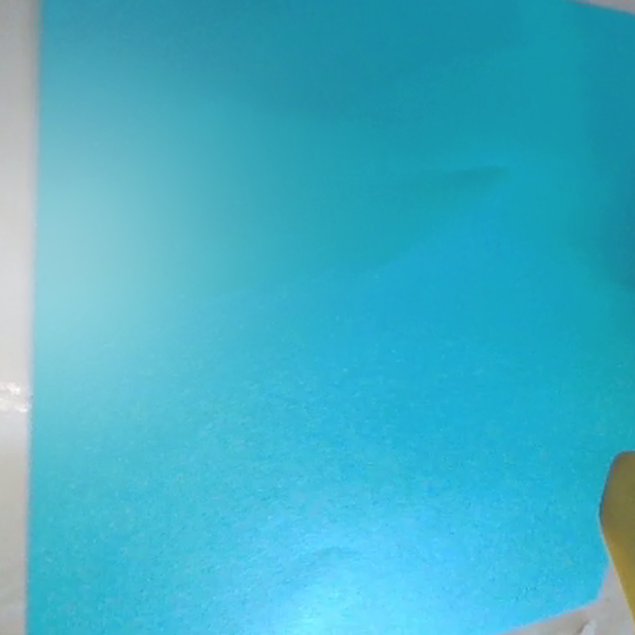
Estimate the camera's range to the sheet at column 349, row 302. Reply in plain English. Maybe 15.1 centimeters.
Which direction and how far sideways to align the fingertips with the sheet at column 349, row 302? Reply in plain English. Around 1.7 centimeters right.
